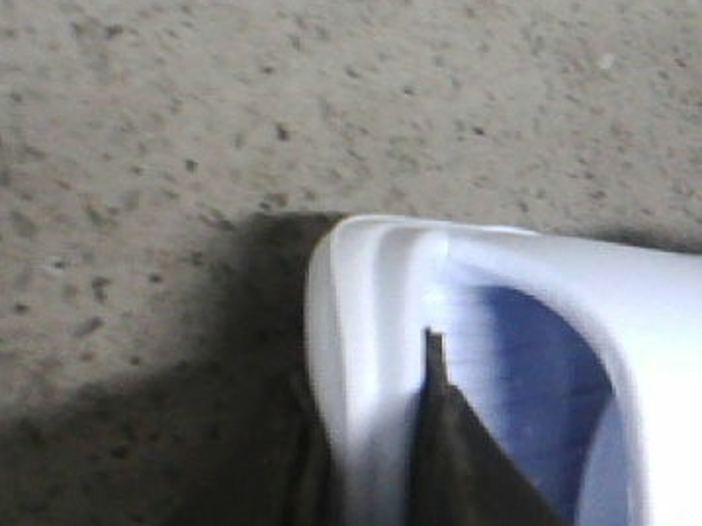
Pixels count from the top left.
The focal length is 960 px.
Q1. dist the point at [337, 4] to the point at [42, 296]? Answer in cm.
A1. 7.7

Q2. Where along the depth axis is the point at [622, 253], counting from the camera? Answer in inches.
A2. 6.8

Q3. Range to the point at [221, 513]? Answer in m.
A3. 0.086

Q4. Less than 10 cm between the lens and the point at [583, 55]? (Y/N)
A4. N

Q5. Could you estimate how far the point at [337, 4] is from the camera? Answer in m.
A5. 0.170

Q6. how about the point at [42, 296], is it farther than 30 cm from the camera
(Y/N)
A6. N

